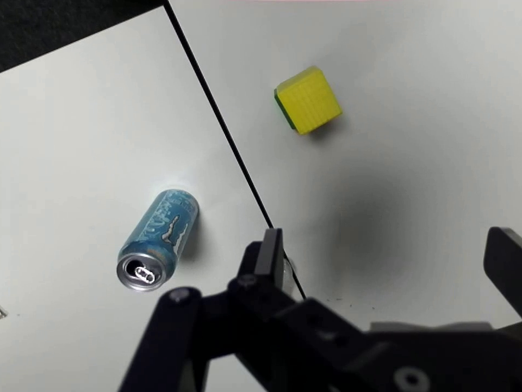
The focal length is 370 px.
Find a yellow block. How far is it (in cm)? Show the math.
Position in the image: (304, 94)
Opposite edges: (284, 113), (330, 88)
Size in the image = √((330 - 284)² + (113 - 88)²) = 52 px
Actual size ≈ 5.2 cm
Depth = focal length · actual size / size in the image = 370 · 5.2 / 52 = 37.0 cm
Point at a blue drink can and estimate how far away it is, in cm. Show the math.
Position in the image: (154, 245)
Opposite edges: (135, 228), (181, 252)
Size in the image = √((181 - 135)² + (252 - 228)²) = 52 px
Actual size ≈ 6.1 cm
Depth = focal length · actual size / size in the image = 370 · 6.1 / 52 = 43.4 cm
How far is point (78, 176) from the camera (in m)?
0.537
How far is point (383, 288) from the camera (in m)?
0.677
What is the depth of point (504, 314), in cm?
73.0
